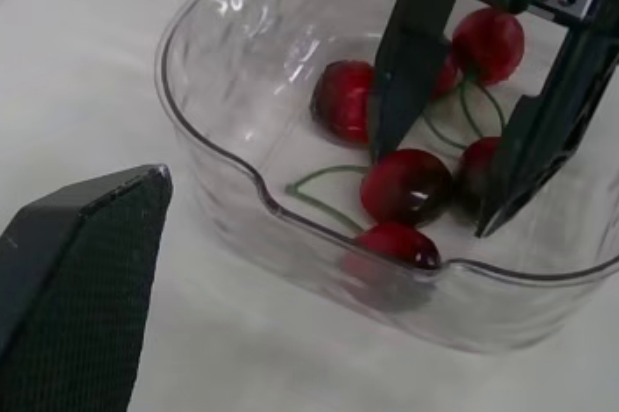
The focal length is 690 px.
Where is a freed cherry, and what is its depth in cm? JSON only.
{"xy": [337, 106], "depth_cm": 26.0}
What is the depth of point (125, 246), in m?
0.082
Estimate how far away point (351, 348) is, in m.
0.228
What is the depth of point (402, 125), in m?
0.253
